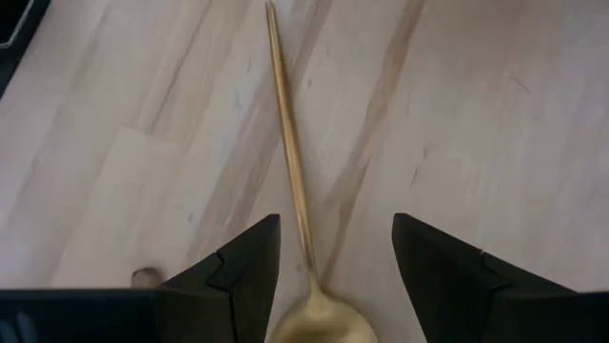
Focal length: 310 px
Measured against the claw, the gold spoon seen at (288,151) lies left.
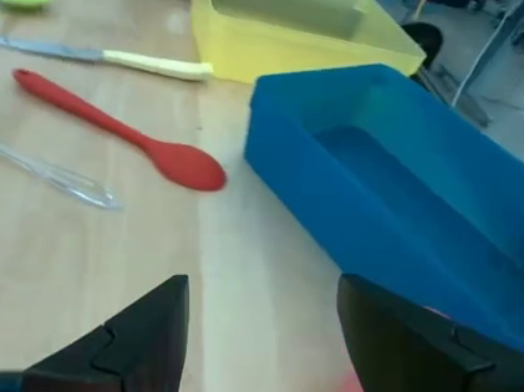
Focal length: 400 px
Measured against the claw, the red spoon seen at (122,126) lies left.
